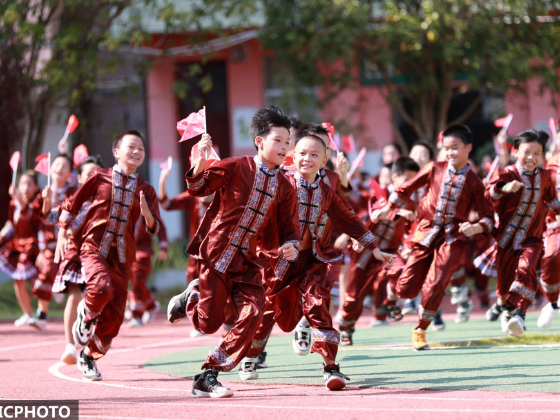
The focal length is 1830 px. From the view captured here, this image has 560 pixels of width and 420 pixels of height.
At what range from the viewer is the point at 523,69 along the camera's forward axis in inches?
1194

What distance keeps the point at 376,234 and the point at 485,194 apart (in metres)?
3.33

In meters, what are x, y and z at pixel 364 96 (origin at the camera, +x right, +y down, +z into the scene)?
(1.64, -2.19, 35.43)

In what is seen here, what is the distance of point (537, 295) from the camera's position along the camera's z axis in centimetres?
2160

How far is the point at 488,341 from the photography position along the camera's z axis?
603 inches

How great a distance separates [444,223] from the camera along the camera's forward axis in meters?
14.8

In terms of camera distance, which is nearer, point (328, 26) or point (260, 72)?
point (328, 26)

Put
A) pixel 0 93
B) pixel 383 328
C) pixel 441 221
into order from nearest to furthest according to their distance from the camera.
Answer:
pixel 441 221, pixel 383 328, pixel 0 93

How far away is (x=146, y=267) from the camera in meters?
22.8

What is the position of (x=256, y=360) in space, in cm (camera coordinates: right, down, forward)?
(-17, 109, 1320)

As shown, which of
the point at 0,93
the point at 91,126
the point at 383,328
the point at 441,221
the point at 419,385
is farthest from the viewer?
the point at 91,126

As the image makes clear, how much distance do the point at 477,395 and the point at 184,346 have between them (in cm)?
779

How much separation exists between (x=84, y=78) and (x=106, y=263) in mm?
17384

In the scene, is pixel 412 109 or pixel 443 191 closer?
pixel 443 191

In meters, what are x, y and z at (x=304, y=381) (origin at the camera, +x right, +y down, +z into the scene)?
(0.17, 1.18, 12.52)

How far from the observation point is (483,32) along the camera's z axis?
30.9 m

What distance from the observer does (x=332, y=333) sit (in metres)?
11.9

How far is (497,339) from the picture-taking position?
15.5 metres

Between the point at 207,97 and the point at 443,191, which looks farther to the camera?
the point at 207,97

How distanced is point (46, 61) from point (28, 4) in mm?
1149

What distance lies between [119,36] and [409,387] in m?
20.1

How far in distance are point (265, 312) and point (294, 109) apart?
73.8 feet

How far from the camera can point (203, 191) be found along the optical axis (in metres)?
11.4
